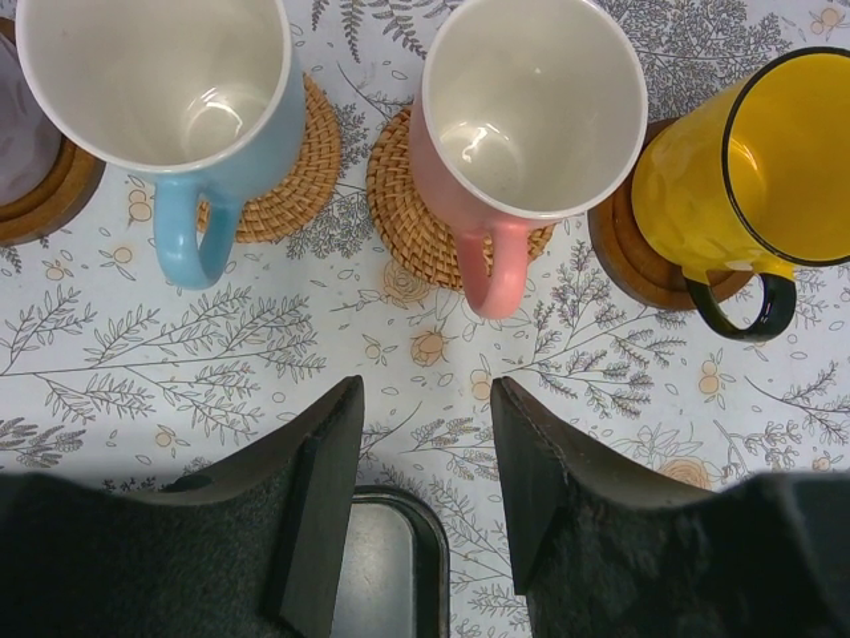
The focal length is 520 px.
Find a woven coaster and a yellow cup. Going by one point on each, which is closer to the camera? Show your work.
Woven coaster: at (272, 215), depth ≈ 26.6 cm
Yellow cup: at (721, 189), depth ≈ 20.7 cm
Compare the depths: 20.7 < 26.6
Closer to the camera: yellow cup
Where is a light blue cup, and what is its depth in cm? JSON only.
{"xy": [187, 99], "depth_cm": 24.8}
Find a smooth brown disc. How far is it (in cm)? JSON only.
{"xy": [647, 278], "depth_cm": 29.0}
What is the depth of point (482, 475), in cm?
29.0
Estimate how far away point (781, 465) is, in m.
0.315
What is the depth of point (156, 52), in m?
0.212
